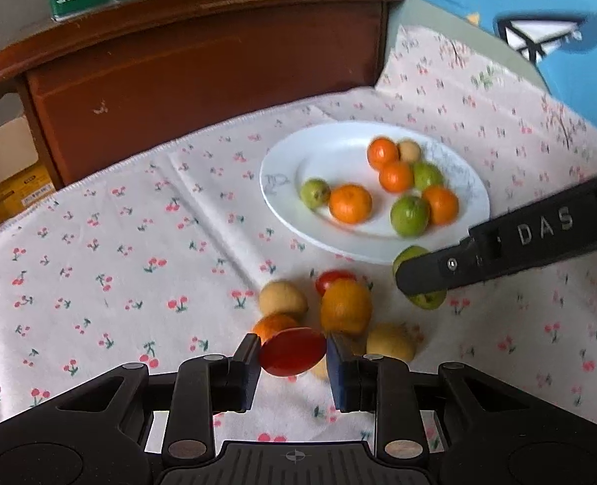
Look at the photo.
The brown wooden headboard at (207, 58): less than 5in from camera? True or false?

false

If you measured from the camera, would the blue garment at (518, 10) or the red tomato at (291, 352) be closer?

the red tomato

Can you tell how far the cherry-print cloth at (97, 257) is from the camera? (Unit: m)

0.26m

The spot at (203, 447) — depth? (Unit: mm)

61mm

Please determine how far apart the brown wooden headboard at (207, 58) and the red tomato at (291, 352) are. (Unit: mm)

317mm

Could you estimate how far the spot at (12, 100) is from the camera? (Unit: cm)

44cm

